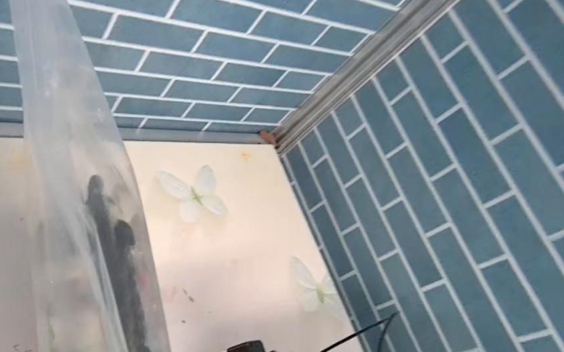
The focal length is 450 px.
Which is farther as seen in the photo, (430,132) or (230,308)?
(430,132)

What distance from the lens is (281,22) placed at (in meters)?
0.61

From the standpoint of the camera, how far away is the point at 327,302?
2.340 ft

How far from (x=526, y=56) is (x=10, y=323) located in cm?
65.2

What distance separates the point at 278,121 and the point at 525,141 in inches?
13.79

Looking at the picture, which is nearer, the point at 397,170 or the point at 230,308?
the point at 230,308

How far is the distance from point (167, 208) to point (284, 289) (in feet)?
0.68

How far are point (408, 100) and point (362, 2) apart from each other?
0.15 meters

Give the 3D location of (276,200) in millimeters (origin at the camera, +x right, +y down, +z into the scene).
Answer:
(-16, 40, 745)

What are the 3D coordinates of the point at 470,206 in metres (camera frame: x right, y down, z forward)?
(0.233, 0.042, 0.684)

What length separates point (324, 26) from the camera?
658mm

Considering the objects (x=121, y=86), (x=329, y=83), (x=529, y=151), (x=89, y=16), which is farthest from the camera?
(x=329, y=83)

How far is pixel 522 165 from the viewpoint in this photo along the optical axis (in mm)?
649

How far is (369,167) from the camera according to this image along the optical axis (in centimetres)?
76.4

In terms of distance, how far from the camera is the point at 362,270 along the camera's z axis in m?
0.78

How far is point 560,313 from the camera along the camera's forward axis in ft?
2.07

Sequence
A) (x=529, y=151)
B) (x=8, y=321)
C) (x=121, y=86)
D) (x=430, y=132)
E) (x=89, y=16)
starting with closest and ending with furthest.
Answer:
1. (x=8, y=321)
2. (x=89, y=16)
3. (x=121, y=86)
4. (x=529, y=151)
5. (x=430, y=132)

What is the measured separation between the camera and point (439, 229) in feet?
2.32

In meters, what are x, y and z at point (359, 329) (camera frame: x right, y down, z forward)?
(0.116, 0.235, 0.779)

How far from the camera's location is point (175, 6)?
1.594 ft

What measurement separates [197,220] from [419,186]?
32.3 cm

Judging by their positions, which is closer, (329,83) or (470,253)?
(470,253)

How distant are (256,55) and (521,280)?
42.4 centimetres
